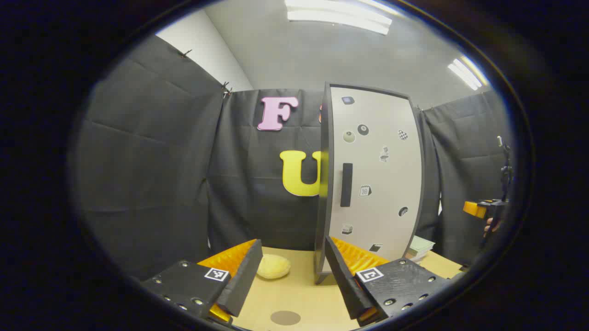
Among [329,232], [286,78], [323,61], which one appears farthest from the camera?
[286,78]

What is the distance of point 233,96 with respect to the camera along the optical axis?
41.90 inches

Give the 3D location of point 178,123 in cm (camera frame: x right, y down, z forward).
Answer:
(-72.2, -31.3, 68.5)

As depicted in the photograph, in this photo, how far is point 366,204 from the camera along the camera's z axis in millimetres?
399

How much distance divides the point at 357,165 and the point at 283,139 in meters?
0.686

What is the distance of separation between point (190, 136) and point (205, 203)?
0.571 metres

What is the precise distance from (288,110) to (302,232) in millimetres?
1004

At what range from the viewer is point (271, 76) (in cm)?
236.1

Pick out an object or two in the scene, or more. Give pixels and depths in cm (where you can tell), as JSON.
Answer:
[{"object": "round dark coaster", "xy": [285, 317]}, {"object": "wooden table", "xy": [299, 294]}, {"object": "dark upright handle", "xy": [346, 185], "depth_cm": 39.5}, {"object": "cabinet", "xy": [368, 179], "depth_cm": 40.3}]

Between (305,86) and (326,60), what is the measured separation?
0.742 metres

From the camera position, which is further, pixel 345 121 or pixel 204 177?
pixel 204 177

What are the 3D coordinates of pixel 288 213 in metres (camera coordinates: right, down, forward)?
(-0.028, 0.344, 0.935)

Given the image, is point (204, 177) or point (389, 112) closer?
point (389, 112)

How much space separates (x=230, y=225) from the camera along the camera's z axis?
957 mm

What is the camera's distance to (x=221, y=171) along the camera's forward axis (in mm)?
999

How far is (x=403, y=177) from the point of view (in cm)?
39.7

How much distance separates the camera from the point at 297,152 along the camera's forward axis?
0.960 metres

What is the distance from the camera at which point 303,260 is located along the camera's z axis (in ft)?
2.362
